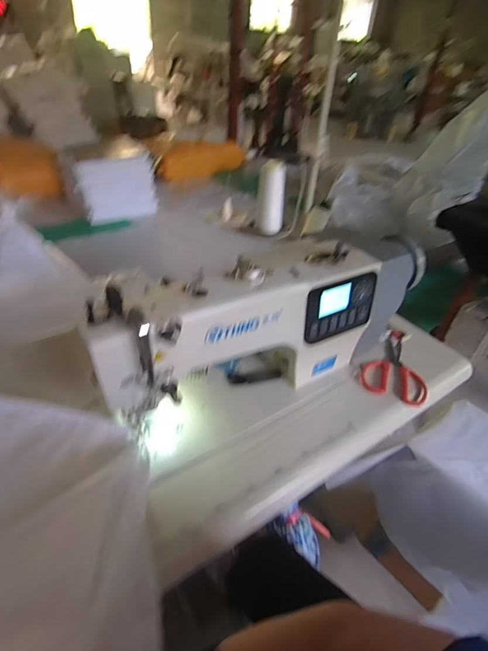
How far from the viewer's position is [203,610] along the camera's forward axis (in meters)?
0.969

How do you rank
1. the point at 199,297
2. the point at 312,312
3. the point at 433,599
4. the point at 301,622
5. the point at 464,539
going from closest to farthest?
the point at 301,622 < the point at 199,297 < the point at 312,312 < the point at 464,539 < the point at 433,599

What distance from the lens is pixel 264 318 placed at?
1.685ft

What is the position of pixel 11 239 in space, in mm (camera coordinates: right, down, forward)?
(-735, -271, 1133)

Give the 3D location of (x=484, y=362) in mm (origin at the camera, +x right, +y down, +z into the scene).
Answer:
(1176, 182, 1755)

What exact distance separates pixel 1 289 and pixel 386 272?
1133 millimetres

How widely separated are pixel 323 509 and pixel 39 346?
971 mm

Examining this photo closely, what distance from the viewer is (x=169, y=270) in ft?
8.427

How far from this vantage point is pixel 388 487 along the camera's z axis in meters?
0.927

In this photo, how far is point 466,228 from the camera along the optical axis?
1.516 metres

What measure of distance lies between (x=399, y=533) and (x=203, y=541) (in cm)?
72.3

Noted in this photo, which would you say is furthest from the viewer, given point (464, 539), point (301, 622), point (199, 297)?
point (464, 539)

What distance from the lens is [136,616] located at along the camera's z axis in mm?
342

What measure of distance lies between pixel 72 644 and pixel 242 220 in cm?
93.9

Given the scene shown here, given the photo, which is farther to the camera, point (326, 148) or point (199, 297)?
point (326, 148)

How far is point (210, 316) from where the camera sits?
47.4cm

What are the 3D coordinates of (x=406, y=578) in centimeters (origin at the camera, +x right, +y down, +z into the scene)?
(48.6, 75.5, 107.3)

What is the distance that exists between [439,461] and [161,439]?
2.060ft

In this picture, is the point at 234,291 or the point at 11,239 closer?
the point at 234,291

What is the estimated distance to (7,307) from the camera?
1.158 m

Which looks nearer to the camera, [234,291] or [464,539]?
[234,291]

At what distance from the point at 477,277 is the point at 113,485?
1690 millimetres

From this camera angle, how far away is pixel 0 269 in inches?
44.28
